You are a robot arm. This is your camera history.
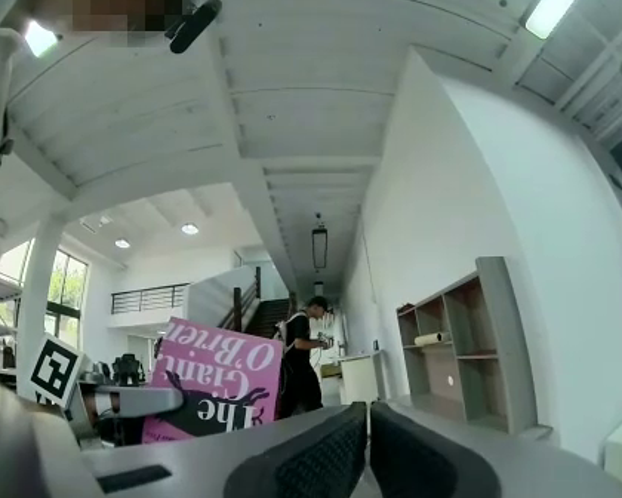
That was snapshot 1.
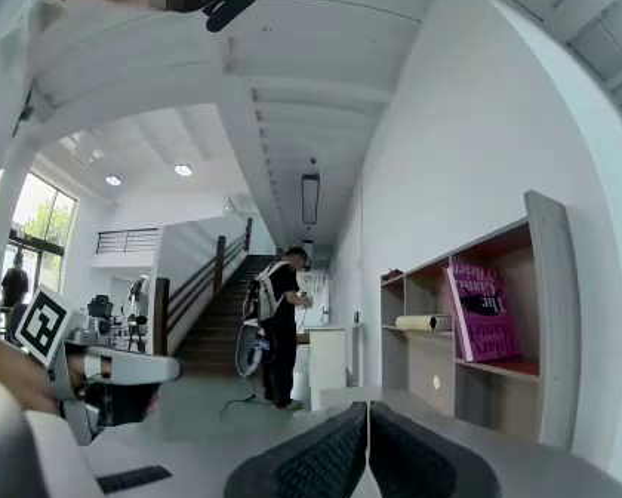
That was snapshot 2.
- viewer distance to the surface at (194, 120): 14.7 ft
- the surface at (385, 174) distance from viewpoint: 5.3 ft
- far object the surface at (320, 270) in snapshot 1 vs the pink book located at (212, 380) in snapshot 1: The surface at (320, 270) in snapshot 1
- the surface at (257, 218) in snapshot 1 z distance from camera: 9.0 ft
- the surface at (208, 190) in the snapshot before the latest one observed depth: 17.5 ft
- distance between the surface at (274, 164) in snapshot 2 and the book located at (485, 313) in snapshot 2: 9.2 ft
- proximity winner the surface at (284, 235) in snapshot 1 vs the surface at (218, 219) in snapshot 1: The surface at (284, 235) in snapshot 1
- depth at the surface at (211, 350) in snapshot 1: 0.9 ft
